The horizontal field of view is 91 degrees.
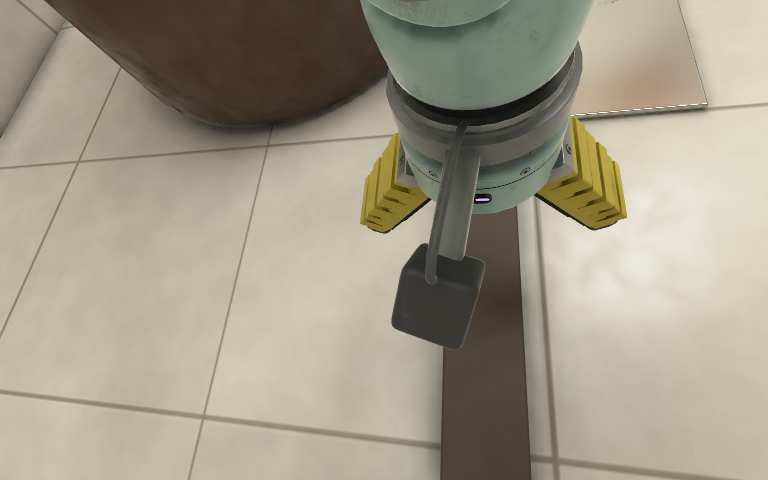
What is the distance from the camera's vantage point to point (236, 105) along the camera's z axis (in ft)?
1.40

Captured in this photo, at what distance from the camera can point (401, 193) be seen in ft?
0.64

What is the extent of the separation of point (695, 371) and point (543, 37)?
29.8 centimetres

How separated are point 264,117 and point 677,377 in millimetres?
461

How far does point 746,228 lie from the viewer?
302 millimetres

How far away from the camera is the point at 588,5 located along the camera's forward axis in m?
0.10

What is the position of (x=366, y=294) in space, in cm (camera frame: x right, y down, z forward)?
(-1.6, 5.1, 35.8)

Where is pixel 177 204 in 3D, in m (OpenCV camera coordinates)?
(-0.250, -0.043, 0.460)

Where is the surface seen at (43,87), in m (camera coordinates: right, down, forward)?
(-0.567, -0.254, 0.634)

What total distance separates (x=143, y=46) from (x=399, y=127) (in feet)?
1.14

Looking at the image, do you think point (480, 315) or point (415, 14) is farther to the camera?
point (480, 315)

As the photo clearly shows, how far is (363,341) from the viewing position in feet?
1.12

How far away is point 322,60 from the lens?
39.4 centimetres

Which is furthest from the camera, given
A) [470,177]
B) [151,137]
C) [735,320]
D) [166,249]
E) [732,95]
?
[151,137]

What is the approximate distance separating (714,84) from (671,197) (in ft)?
0.42

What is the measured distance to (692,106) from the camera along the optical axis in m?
0.35

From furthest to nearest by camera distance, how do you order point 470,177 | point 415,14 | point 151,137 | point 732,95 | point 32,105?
1. point 32,105
2. point 151,137
3. point 732,95
4. point 470,177
5. point 415,14

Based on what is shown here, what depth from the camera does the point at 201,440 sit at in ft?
1.12

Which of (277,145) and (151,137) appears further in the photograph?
(151,137)

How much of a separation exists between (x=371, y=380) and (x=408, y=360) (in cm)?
3.6

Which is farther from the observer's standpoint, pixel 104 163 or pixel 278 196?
pixel 104 163

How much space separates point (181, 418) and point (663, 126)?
52.3cm

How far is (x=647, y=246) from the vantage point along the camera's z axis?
1.033 feet
